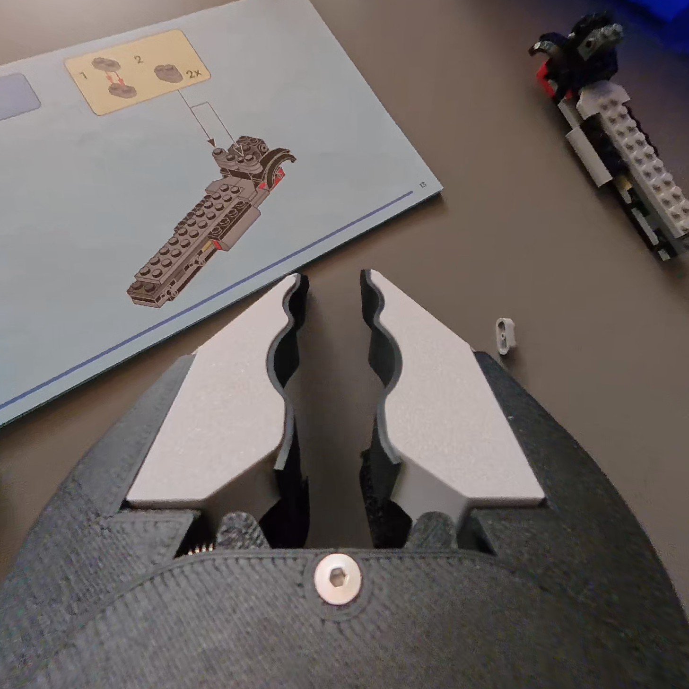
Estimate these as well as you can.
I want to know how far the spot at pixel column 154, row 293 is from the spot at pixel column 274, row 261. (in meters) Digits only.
0.046
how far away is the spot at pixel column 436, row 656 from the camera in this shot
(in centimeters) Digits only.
4.6
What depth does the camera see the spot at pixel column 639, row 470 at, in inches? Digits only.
6.8
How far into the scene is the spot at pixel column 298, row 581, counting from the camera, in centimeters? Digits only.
5.2
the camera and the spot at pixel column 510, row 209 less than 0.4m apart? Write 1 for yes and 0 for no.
1
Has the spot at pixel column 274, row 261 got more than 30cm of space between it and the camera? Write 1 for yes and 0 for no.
0
